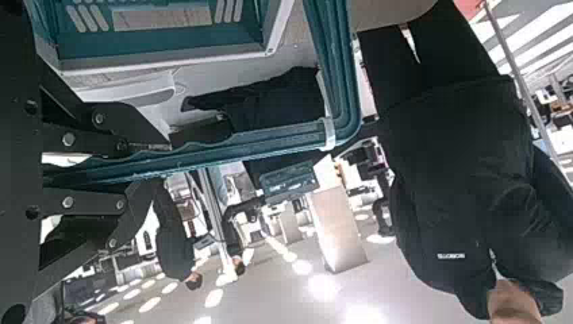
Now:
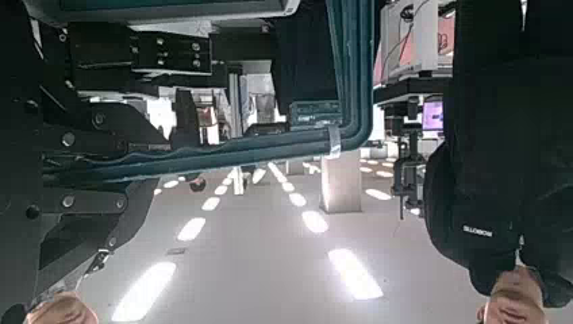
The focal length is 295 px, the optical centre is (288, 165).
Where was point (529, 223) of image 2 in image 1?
[491, 235]
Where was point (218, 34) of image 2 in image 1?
[178, 132]
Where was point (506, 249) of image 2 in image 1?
[482, 266]
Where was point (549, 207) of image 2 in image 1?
[501, 214]
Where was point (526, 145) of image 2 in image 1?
[457, 163]
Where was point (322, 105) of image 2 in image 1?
[288, 171]
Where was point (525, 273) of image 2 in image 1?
[511, 286]
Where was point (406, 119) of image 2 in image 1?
[369, 163]
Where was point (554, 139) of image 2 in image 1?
[477, 152]
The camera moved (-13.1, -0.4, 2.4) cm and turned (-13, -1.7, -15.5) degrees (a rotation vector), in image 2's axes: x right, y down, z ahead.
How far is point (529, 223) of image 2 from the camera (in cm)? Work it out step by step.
Same point in image 1: (491, 235)
Lens distortion: small
With the camera's turn undone = (491, 235) rotated by (13, 1.7, 15.5) degrees = (477, 219)
Disparity in x = 477 − 529 = -52 px
Pixels from centre = 477 − 288 = 189 px
Depth = (focal length × move right − pixels from centre × move ahead) / disparity = (295 × (-13.1) − 189 × 2.4) / (-52) = (-3864.5 − 453.6) / (-52) = -4318.1 / (-52) = 83.0 cm
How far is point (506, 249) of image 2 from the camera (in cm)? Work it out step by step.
Same point in image 1: (482, 266)
Lens distortion: small
With the camera's turn undone = (482, 266) rotated by (13, 1.7, 15.5) degrees = (457, 243)
Disparity in x = 457 − 506 = -49 px
Pixels from centre = 457 − 288 = 169 px
Depth = (focal length × move right − pixels from centre × move ahead) / disparity = (295 × (-13.1) − 169 × 2.4) / (-49) = (-3864.5 − 405.6) / (-49) = -4270.1 / (-49) = 87.1 cm
